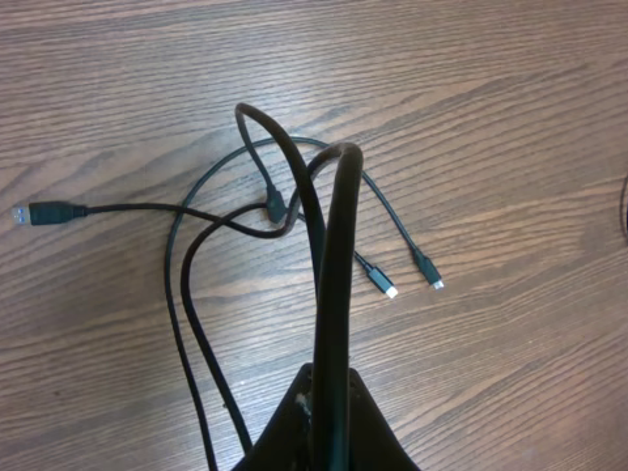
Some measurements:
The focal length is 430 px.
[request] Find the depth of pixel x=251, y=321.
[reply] 14 inches
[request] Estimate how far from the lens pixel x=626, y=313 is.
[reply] 18 inches
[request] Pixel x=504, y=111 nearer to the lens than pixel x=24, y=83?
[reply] no
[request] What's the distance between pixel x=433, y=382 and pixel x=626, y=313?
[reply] 10 inches
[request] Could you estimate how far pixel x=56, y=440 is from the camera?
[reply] 13 inches
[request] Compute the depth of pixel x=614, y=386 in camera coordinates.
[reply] 18 inches
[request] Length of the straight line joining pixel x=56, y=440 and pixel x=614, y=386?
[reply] 21 inches
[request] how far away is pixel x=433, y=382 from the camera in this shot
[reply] 16 inches
